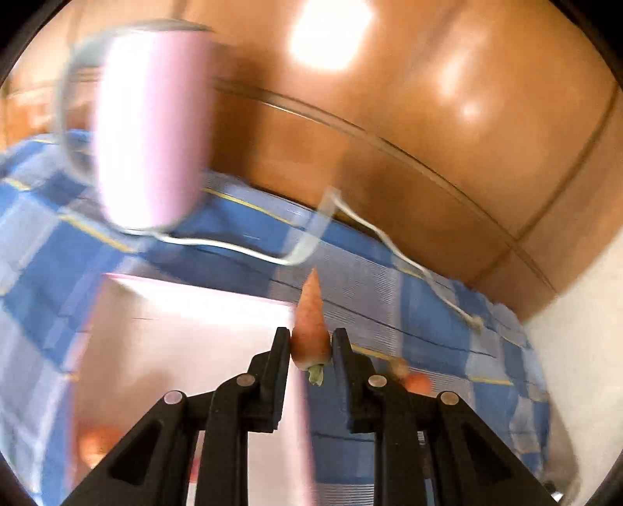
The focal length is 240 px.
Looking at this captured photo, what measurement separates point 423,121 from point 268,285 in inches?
12.12

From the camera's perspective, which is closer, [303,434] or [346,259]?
[303,434]

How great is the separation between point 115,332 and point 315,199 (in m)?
0.343

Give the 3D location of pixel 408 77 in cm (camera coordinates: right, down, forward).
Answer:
(13.3, -25.9, 22.1)

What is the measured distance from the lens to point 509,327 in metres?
0.456

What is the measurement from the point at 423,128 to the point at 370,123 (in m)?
0.080

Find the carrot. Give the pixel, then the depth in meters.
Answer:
(310, 323), 0.120 meters

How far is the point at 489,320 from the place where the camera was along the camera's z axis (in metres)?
0.427

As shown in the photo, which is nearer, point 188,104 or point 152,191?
point 188,104

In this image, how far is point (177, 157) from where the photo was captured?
0.649 ft

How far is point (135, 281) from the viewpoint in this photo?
0.575ft

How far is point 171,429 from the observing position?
0.048 metres

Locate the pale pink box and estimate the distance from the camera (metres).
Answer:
(187, 342), 0.185 metres

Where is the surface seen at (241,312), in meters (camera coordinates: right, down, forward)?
(-0.064, 0.040, 0.219)

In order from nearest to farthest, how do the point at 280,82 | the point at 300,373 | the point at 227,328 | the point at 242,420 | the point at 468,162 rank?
the point at 242,420, the point at 300,373, the point at 227,328, the point at 280,82, the point at 468,162

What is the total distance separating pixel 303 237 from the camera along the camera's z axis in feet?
1.093

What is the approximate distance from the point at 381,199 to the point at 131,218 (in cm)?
35.9

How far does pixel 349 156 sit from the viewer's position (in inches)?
12.91

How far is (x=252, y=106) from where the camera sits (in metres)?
0.285
